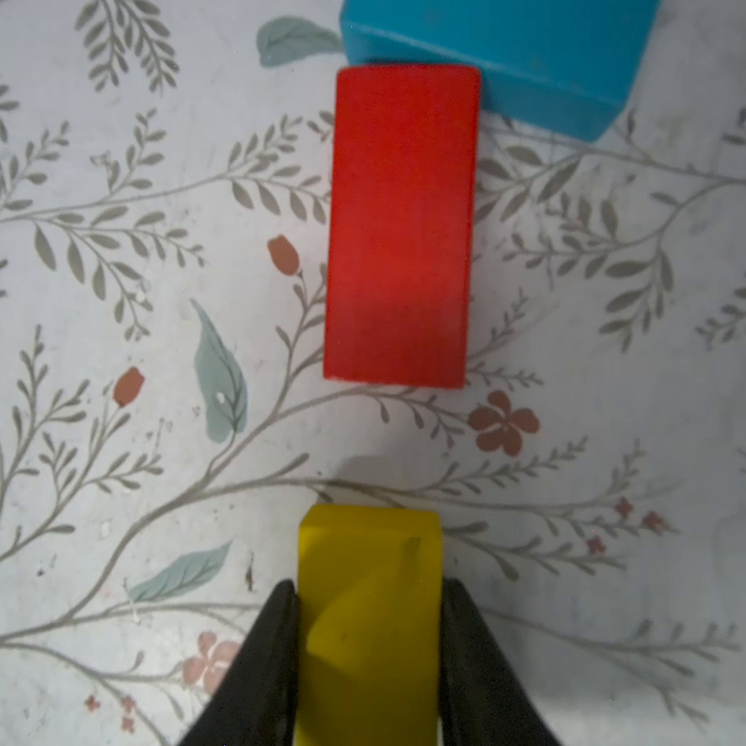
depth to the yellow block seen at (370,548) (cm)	8.2
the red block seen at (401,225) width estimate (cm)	2.9
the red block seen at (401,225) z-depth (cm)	8.5
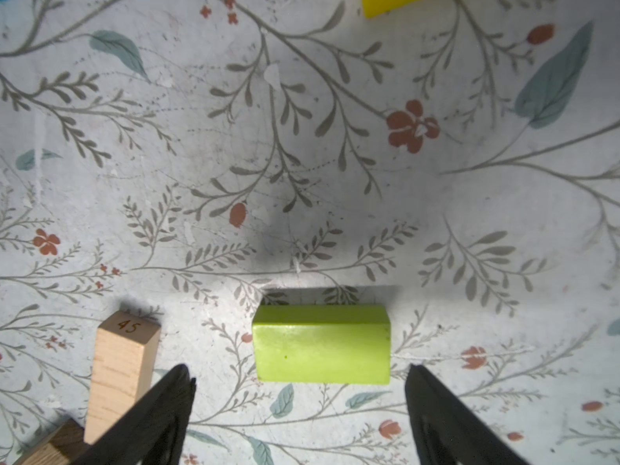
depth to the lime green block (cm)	11.7
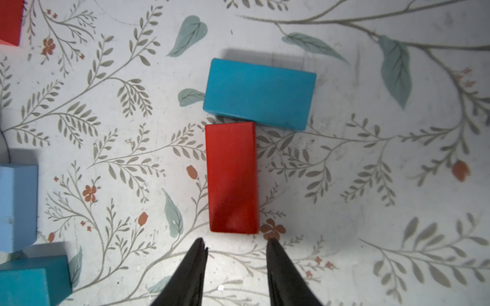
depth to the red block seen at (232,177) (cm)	9.6
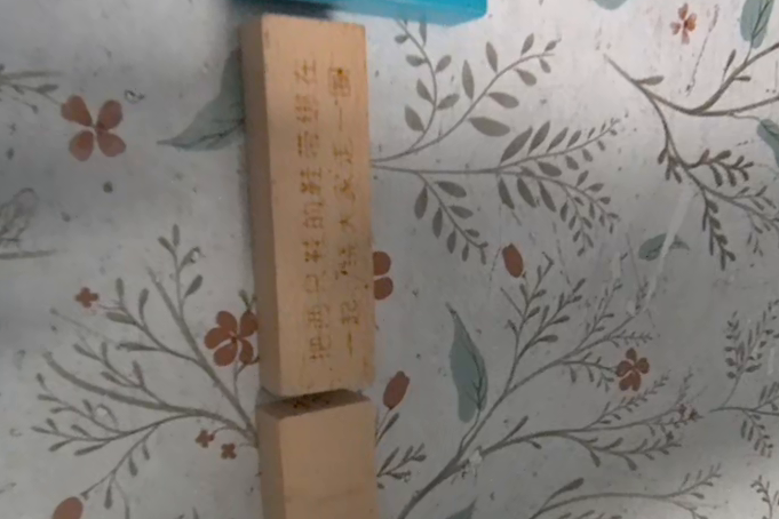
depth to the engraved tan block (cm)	16.6
